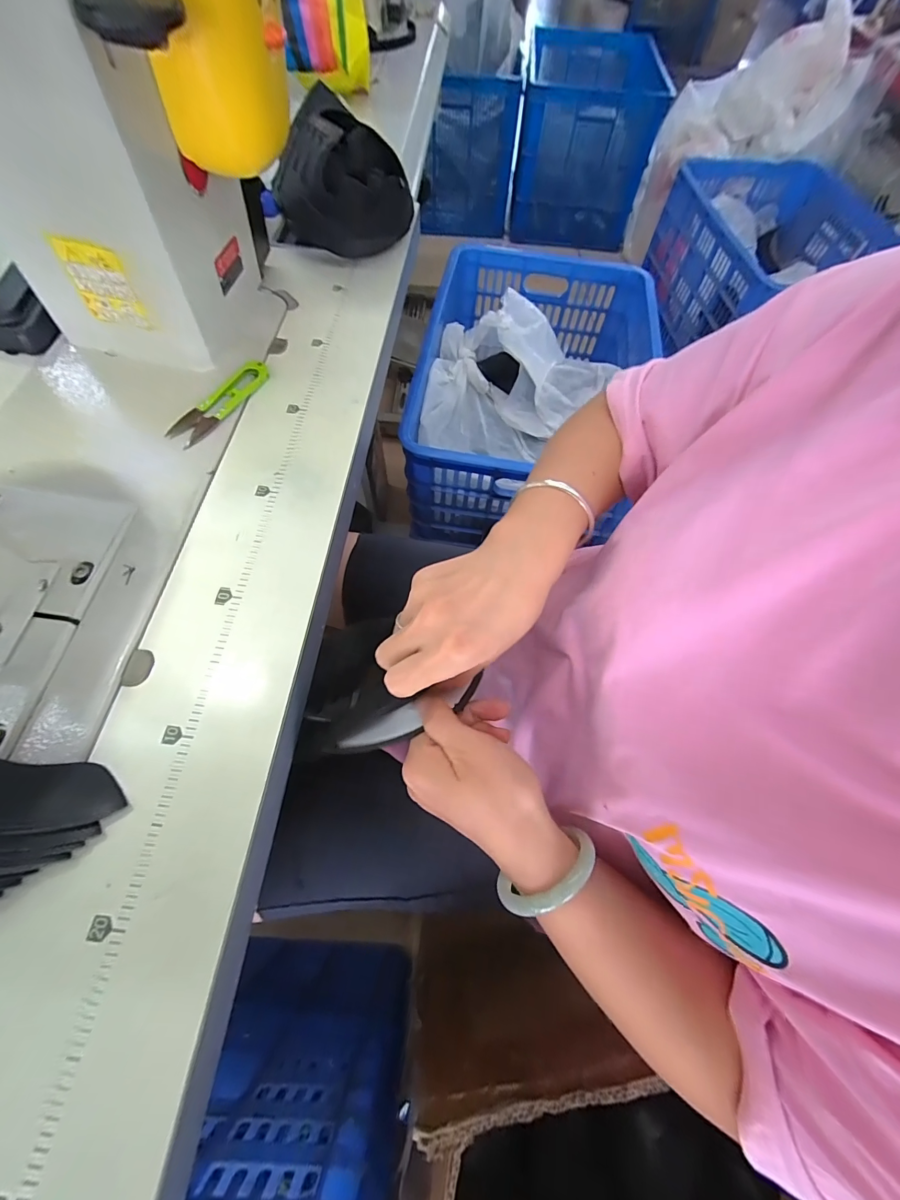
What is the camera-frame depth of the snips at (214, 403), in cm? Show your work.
Opposite edges: (172, 438), (262, 362)
True span across the line of sight ≈ 11.0 cm
Span in the image = sqrt((262 - 172)^2 + (438 - 362)^2) = 118 px
Focal length ≈ 400 px
Depth = focal length * true span / span in the image = 400 * 11.0 / 118 = 37.3 cm
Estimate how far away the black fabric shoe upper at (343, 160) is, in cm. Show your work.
Opposite edges: (322, 83), (322, 250)
True span across the line of sight ≈ 19.3 cm
Span in the image = 250 - 83 = 167 px
Depth = focal length * true span / span in the image = 400 * 19.3 / 167 = 46.2 cm
